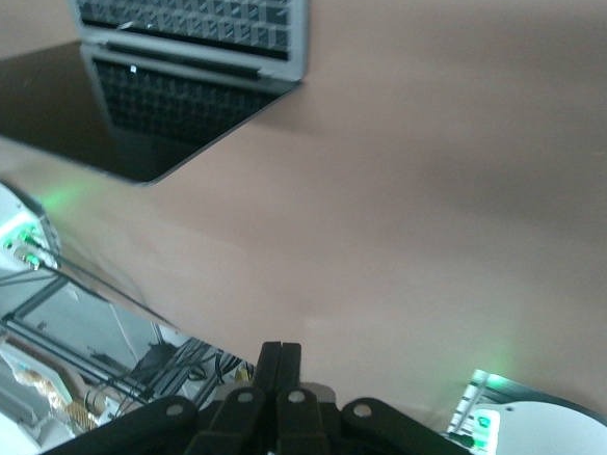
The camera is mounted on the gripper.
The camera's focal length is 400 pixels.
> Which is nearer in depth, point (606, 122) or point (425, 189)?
Point (606, 122)
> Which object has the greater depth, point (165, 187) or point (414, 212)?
Point (165, 187)
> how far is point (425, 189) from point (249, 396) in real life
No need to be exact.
32cm
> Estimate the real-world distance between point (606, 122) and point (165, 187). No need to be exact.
51cm
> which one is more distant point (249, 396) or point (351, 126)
Point (351, 126)
